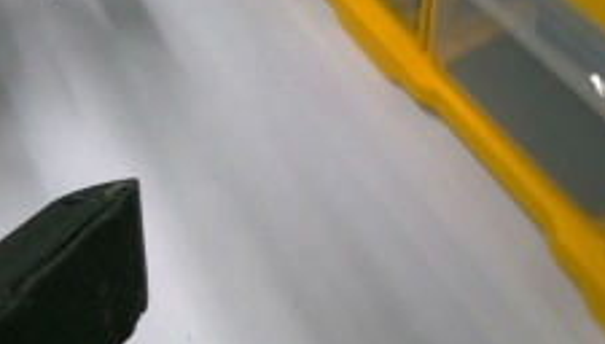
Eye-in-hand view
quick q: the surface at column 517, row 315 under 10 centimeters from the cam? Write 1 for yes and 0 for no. 0
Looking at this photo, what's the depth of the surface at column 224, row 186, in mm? 272 millimeters.
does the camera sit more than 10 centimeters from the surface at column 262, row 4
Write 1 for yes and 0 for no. 1
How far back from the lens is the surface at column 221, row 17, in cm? 33.2 centimeters.
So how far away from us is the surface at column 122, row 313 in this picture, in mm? 85 millimeters.
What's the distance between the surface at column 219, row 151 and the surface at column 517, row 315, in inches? 6.0 inches.
